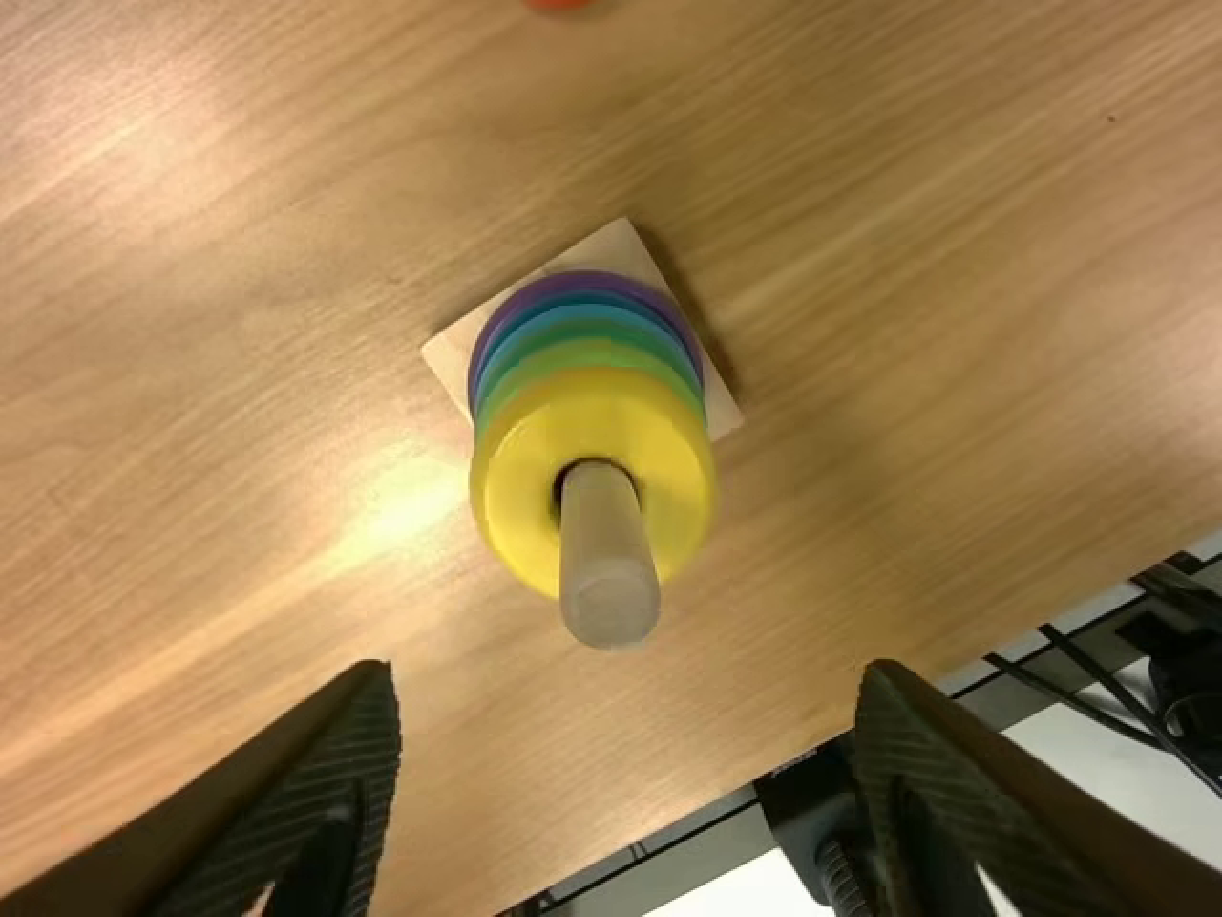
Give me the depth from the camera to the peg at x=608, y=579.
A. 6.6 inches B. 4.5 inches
B
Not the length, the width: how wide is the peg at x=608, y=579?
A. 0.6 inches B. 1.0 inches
A
